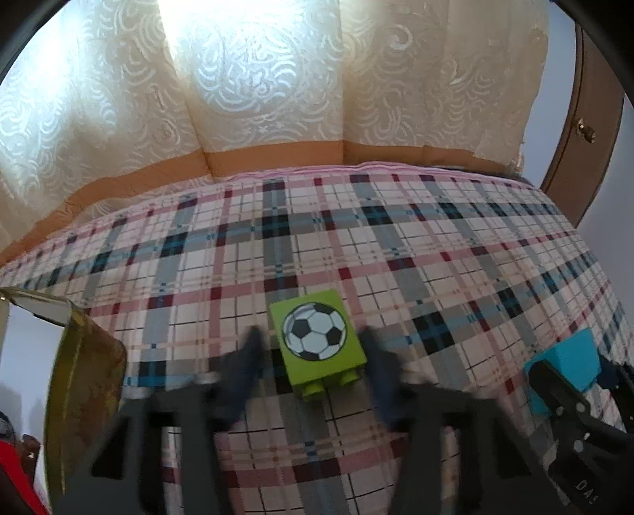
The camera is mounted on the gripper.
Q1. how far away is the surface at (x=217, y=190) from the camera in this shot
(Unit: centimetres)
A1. 21.1 centimetres

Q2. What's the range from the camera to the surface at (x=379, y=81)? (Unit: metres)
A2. 0.175 metres

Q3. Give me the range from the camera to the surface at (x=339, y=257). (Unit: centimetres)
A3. 16.4 centimetres

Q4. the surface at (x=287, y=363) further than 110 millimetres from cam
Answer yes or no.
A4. no

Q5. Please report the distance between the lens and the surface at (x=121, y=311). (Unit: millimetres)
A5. 132 millimetres

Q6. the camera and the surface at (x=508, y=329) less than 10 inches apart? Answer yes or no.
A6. yes

